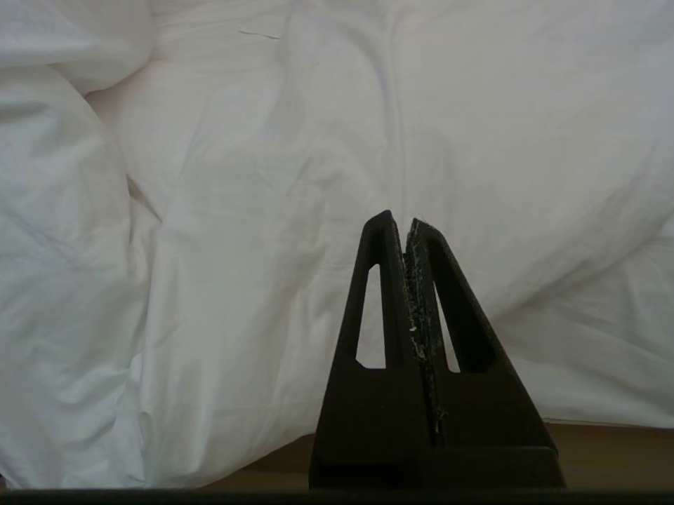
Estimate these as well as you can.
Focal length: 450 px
Query: Tell which is farther away: the point at (454, 142) or the point at (169, 190).
Result: The point at (169, 190)
Query: Depth-wise, the duvet at pixel (272, 176) or the point at (163, 66): which comes first?
Result: The duvet at pixel (272, 176)
Query: The point at (208, 188) is how far from the camera? [cm]
Result: Roughly 33.0 centimetres
Query: How far is the point at (213, 192) from the duvet at pixel (272, 176)? [cm]
Result: Roughly 4.3 centimetres
Query: Is the point at (34, 339) less than 53 centimetres out from the lens?
Result: Yes
Query: Are the camera and the point at (213, 192) separated by more than 78 centimetres?
Result: No
Query: Camera distance of the point at (64, 297)? [cm]
Result: Roughly 31.5 centimetres
